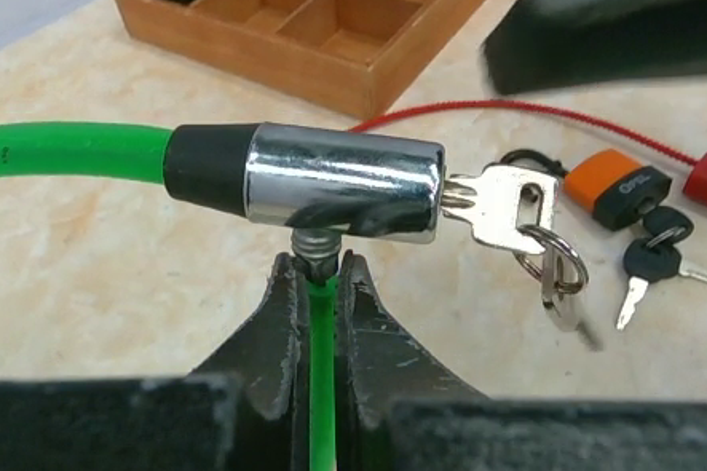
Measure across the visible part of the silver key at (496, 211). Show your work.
Real size ≈ 1.7 cm
Endpoints: (488, 246), (507, 165)
Apparent size = √((507 - 488)² + (246 - 165)²) = 83 px
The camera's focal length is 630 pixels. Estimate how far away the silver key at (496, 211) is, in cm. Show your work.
Distance from the camera = focal length · real size / apparent size = 630 · 1.7 / 83 = 12.9 cm
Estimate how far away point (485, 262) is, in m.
0.35
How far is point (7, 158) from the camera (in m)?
0.14
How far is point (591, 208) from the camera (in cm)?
35.7
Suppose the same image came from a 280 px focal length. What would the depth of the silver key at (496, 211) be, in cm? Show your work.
Distance from the camera = focal length · real size / apparent size = 280 · 1.7 / 83 = 5.7 cm
